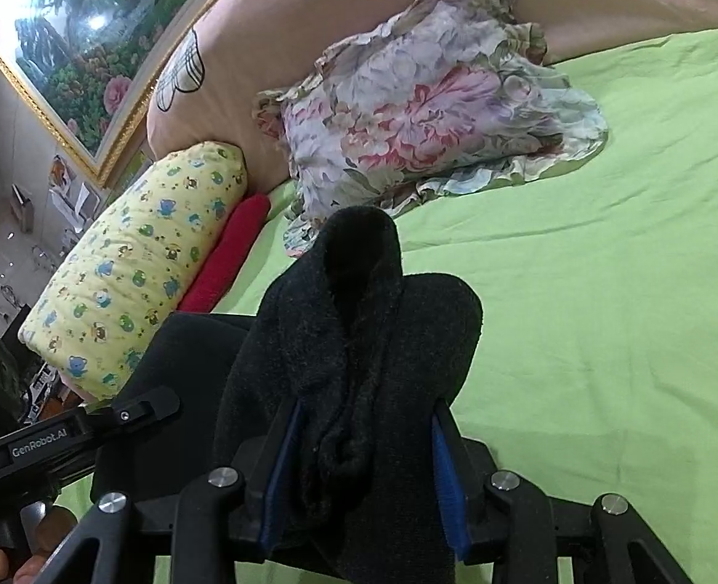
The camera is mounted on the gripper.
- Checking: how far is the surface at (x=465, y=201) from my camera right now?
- 381 millimetres
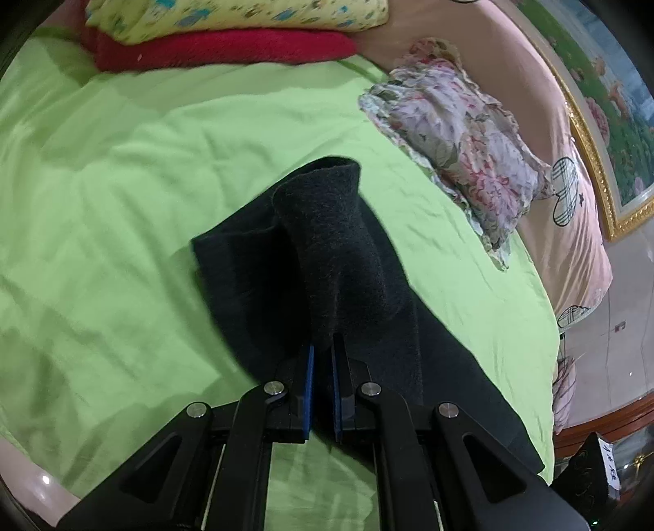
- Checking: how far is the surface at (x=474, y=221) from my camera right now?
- 419 millimetres
